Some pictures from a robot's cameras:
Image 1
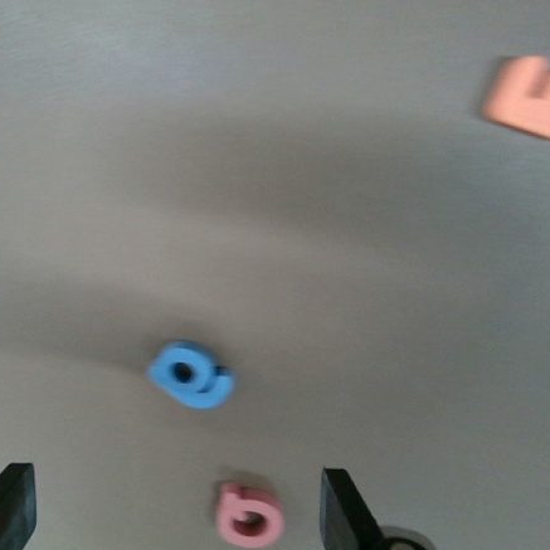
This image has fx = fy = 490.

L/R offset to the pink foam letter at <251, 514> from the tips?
1.2 inches right.
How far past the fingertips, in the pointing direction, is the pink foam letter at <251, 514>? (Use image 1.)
3.0 inches.
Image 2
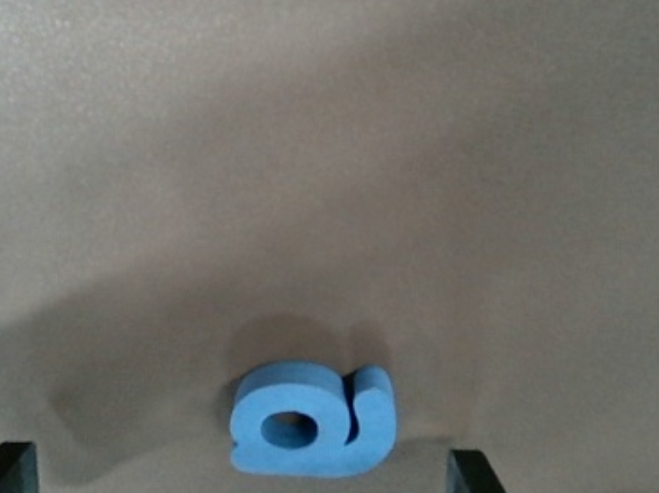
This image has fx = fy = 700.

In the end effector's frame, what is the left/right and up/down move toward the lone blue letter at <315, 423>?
0.6 inches right and 0.9 inches up.
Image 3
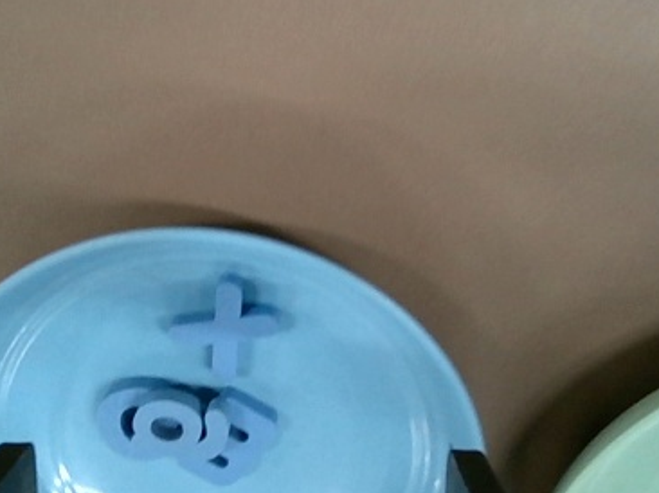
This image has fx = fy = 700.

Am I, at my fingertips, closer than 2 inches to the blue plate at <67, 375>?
Nope.
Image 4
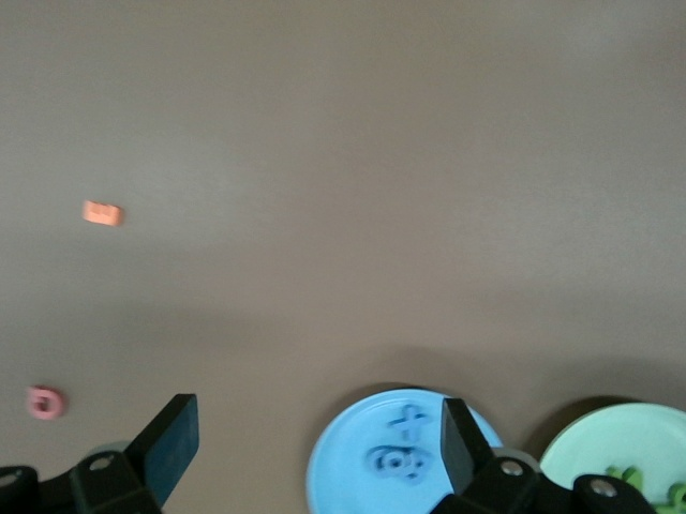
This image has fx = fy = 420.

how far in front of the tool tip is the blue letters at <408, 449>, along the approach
9.5 inches.
